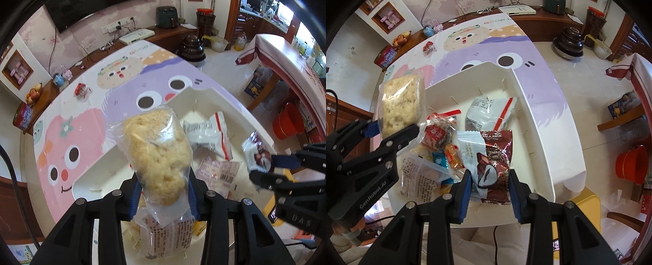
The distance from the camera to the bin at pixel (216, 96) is 20.5 cm.
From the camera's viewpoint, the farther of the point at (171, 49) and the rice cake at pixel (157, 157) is the point at (171, 49).
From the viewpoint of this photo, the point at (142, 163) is 8.7 cm away.
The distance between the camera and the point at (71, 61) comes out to 93.1 cm.
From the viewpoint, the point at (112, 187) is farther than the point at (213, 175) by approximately 5.2 cm.
